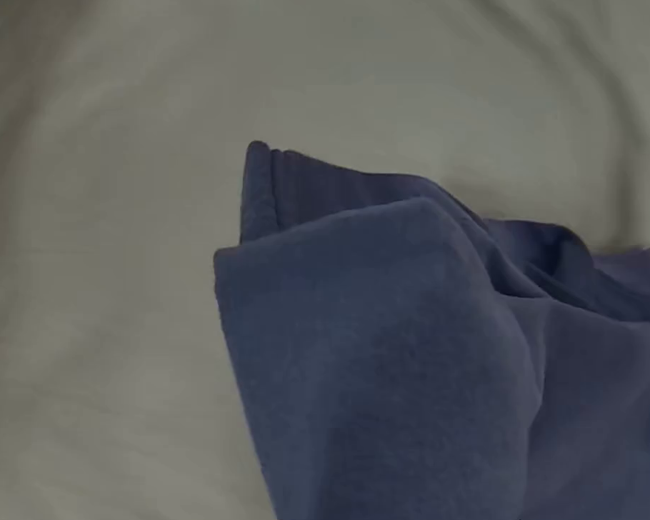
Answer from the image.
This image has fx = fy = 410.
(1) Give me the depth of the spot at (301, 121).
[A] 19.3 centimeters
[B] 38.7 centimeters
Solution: A
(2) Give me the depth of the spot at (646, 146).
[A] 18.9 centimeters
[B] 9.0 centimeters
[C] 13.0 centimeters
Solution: A
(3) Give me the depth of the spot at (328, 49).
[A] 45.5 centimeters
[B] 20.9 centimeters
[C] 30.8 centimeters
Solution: B
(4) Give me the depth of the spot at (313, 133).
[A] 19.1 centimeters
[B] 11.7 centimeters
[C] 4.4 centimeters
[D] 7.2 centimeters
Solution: A
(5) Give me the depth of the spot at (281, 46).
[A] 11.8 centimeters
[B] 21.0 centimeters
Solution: B
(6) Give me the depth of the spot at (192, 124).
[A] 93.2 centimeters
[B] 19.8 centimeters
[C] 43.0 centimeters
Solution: B
